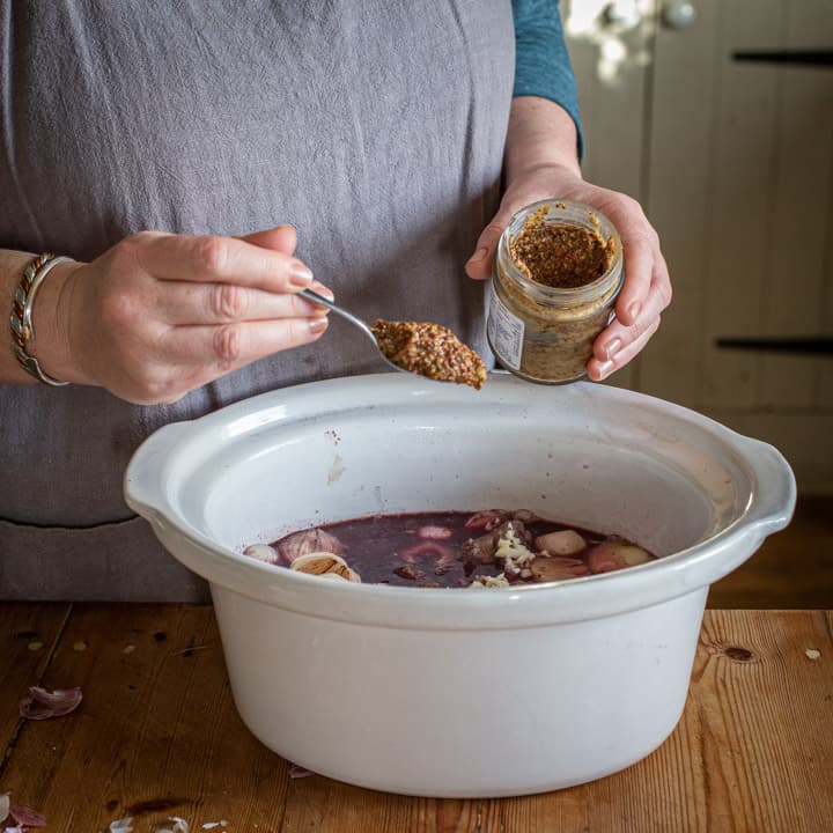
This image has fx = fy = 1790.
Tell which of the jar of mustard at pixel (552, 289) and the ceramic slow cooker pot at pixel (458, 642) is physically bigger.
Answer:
The ceramic slow cooker pot is bigger in reality.
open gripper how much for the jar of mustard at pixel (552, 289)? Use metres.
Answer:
About 0.066 metres.
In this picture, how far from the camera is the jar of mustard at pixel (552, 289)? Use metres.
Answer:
Depth: 0.941 metres.
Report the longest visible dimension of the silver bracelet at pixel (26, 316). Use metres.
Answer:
I make the silver bracelet at pixel (26, 316) about 0.060 metres.
